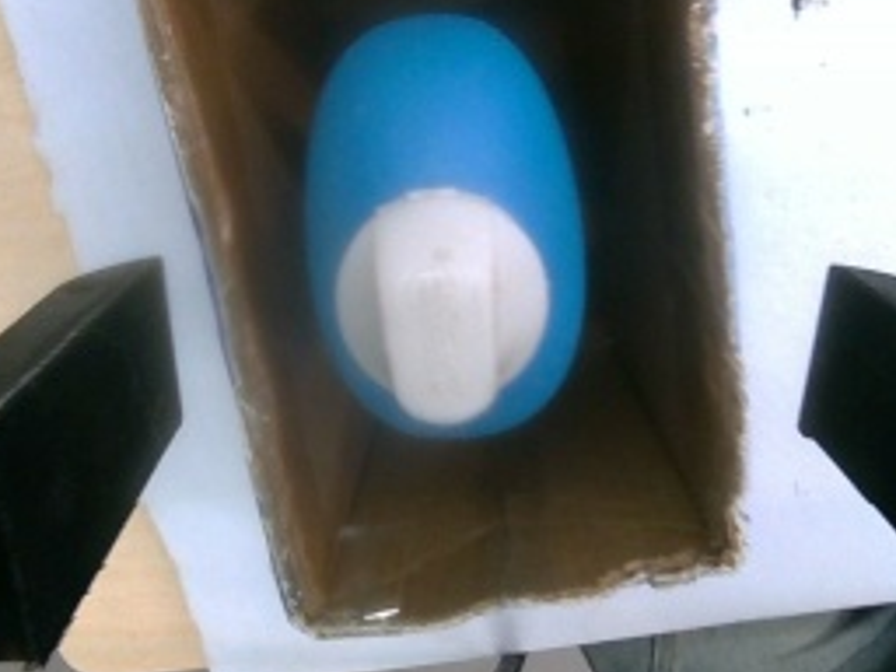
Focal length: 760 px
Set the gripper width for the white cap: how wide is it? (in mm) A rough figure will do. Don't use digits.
thirty-two millimetres

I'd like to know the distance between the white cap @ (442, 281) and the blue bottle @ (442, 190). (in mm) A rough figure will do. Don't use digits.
twenty millimetres

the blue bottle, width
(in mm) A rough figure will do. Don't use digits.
forty-nine millimetres

